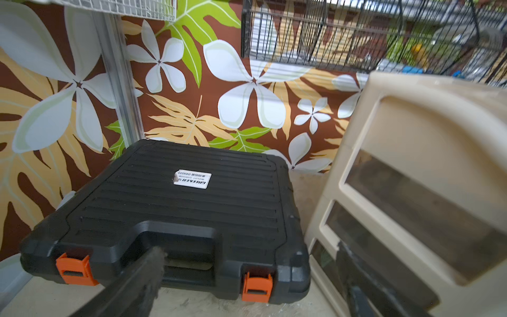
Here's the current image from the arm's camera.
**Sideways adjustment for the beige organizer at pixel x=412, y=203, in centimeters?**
right: 15 cm

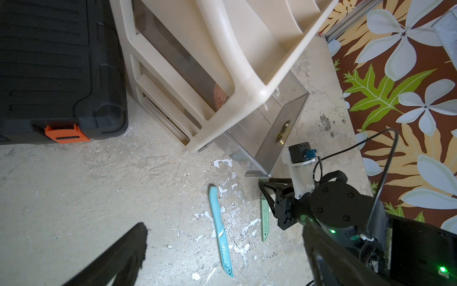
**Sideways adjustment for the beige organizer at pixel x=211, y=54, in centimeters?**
left: 1 cm

